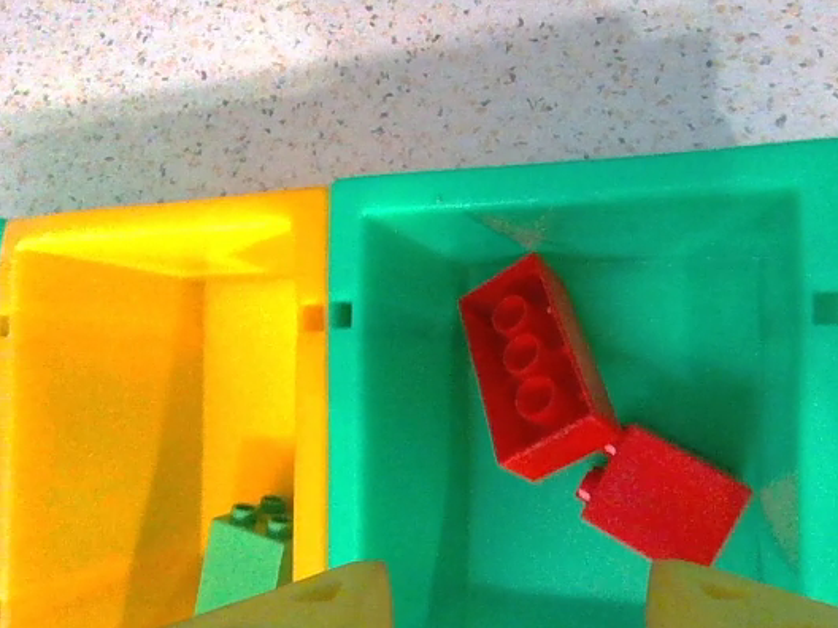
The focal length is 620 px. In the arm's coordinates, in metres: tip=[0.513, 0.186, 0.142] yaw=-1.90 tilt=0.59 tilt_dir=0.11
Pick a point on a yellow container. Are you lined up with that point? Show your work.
Yellow container: at (162, 343)
Where the gripper would land: (605, 501)
Error right in the image ≈ -0.172 m
Error up in the image ≈ 0.054 m
Image right, in the arm's axes = (cos(yaw), sin(yaw)) = (cos(-1.90), sin(-1.90)) = (-0.323, -0.946)
Image up, in the arm's axes = (-sin(yaw), cos(yaw)) = (0.946, -0.323)
Move = error right × image right + error up × image up = -0.172 × (-0.323, -0.946) + 0.054 × (0.946, -0.323) = (0.107, 0.145) m
New position = tip + move = (0.513, 0.186) + (0.107, 0.145) = (0.620, 0.331) m
Length of the move = √(0.107² + 0.145²) = 0.180 m
Lined up (within 0.02 m)? 0.180 ≥ 0.02, so no
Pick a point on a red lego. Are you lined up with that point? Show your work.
Red lego: at (549, 417)
Where the gripper would land: (605, 501)
Error right in the image ≈ -0.013 m
Error up in the image ≈ 0.024 m
Image right, in the arm's axes = (cos(yaw), sin(yaw)) = (cos(-1.90), sin(-1.90)) = (-0.323, -0.946)
Image up, in the arm's axes = (-sin(yaw), cos(yaw)) = (0.946, -0.323)
Move = error right × image right + error up × image up = -0.013 × (-0.323, -0.946) + 0.024 × (0.946, -0.323) = (0.027, 0.005) m
New position = tip + move = (0.513, 0.186) + (0.027, 0.005) = (0.540, 0.191) m
Length of the move = √(0.027² + 0.005²) = 0.027 m
Lined up (within 0.02 m)? 0.027 ≥ 0.02, so no
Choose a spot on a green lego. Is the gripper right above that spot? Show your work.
Green lego: at (246, 562)
Where the gripper would land: (605, 501)
Error right in the image ≈ -0.126 m
Error up in the image ≈ -0.025 m
Image right, in the arm's axes = (cos(yaw), sin(yaw)) = (cos(-1.90), sin(-1.90)) = (-0.323, -0.946)
Image up, in the arm's axes = (-sin(yaw), cos(yaw)) = (0.946, -0.323)
Move = error right × image right + error up × image up = -0.126 × (-0.323, -0.946) + (-0.025) × (0.946, -0.323) = (0.017, 0.127) m
New position = tip + move = (0.513, 0.186) + (0.017, 0.127) = (0.530, 0.313) m
Length of the move = √(0.017² + 0.127²) = 0.128 m
Lined up (within 0.02 m)? 0.128 ≥ 0.02, so no
